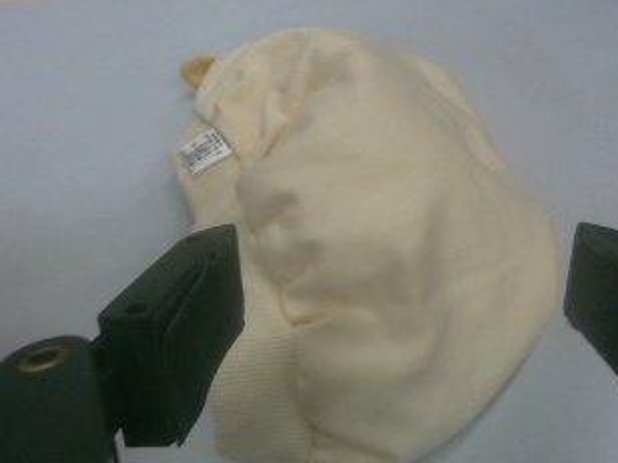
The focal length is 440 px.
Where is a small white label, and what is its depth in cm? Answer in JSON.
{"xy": [207, 151], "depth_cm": 19.5}
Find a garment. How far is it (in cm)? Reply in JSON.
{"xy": [378, 243], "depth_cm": 13.3}
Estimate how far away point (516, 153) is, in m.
0.295
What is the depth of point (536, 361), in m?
0.207
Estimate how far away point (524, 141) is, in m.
0.304
